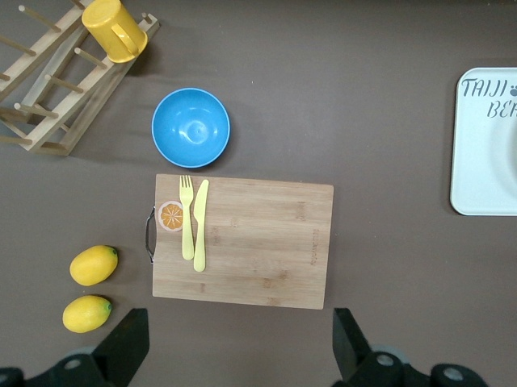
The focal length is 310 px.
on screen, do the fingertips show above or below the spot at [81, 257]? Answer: Below.
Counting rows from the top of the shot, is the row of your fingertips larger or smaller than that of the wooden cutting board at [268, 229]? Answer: Larger.
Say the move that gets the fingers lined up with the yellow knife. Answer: Left: 4.0 inches; up: 0.4 inches.
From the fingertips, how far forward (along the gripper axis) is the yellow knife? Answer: 16.3 inches.
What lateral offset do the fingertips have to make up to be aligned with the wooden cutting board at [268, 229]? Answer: Right: 0.9 inches.
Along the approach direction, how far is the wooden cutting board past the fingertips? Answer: 16.3 inches.
